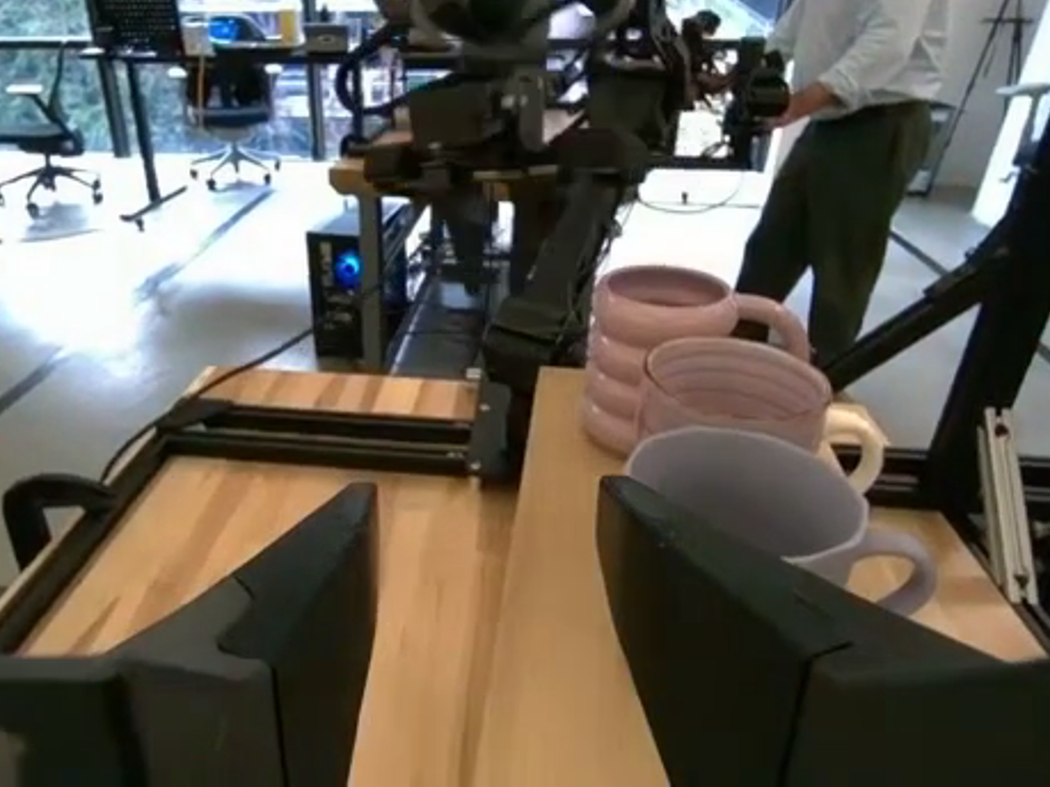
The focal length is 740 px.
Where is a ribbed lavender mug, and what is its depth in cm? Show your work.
Position in the image: (721, 383)
Edge pixels: (644, 375), (881, 435)
Size in the image = sqrt((881 - 644)^2 + (435 - 375)^2) = 244 px
Real size ≈ 11.7 cm
Distance = focal length * real size / size in the image = 740 * 11.7 / 244 = 35.5 cm
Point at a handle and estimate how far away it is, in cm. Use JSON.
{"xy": [762, 309], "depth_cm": 42.4}
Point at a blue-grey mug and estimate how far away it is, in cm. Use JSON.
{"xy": [746, 481], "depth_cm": 31.6}
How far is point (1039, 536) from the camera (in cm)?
64.8
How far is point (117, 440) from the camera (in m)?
2.188
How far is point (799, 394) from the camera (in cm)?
35.1
